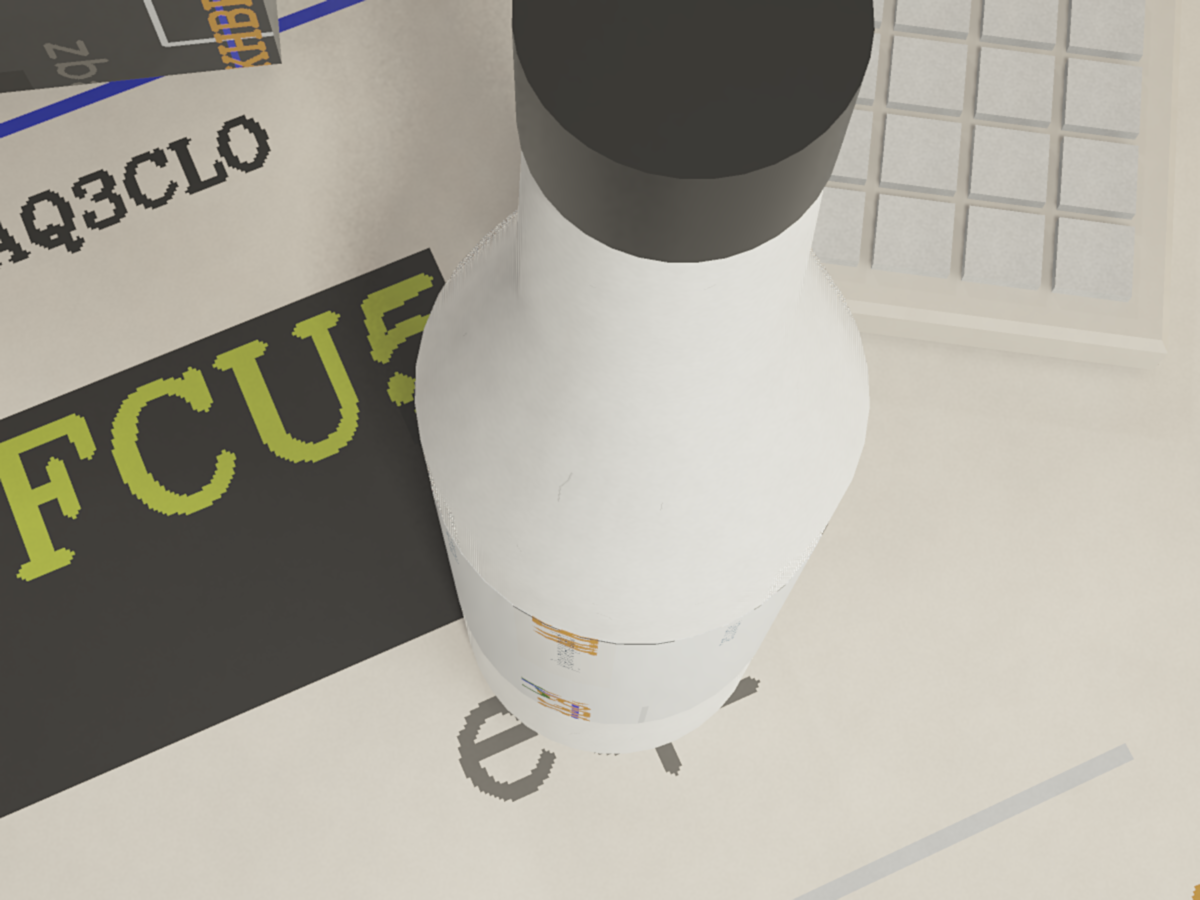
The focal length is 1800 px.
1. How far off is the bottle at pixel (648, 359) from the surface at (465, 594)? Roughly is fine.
Approximately 114 millimetres.
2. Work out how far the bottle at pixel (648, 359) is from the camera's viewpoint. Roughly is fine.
Approximately 183 millimetres.
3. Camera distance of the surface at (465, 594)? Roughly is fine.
Approximately 289 millimetres.
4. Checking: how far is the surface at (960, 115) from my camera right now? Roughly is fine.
Approximately 388 millimetres.
